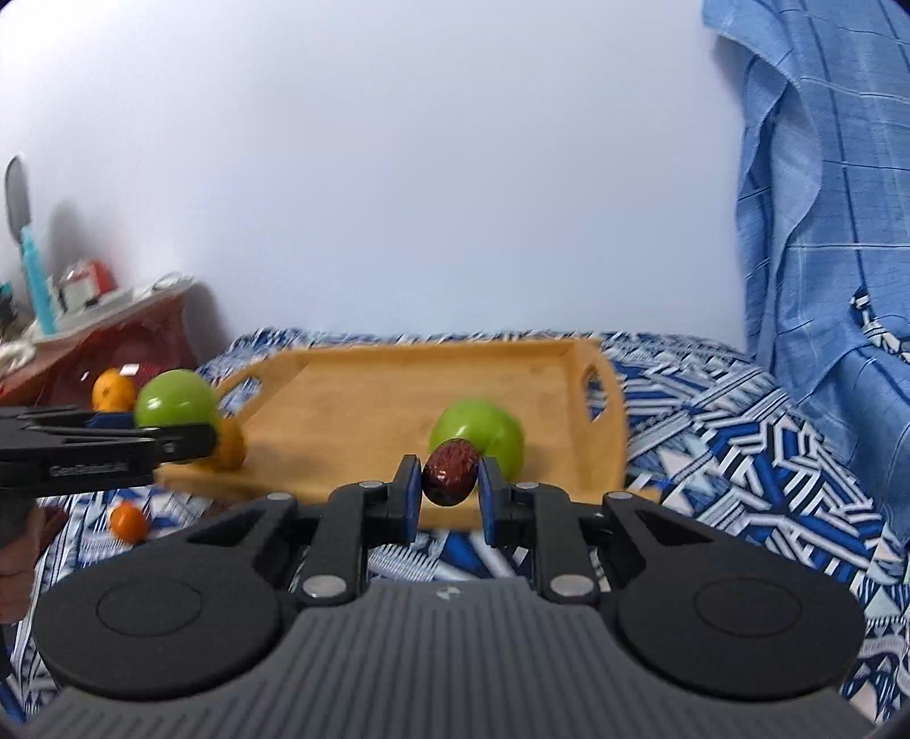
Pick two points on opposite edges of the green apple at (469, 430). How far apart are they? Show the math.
Real size: about 5.2 cm
Edges: (437, 419), (524, 449)
Size in pixels = sqrt((524 - 437)^2 + (449 - 419)^2) = 92 px
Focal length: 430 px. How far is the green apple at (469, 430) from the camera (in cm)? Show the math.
Distance from the camera = focal length * real size / size in pixels = 430 * 5.2 / 92 = 24.3 cm
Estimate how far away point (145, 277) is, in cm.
74.0
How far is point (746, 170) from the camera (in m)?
0.404
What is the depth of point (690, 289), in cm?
54.4
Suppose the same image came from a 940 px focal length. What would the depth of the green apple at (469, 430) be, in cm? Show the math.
Distance from the camera = focal length * real size / size in pixels = 940 * 5.2 / 92 = 53.1 cm
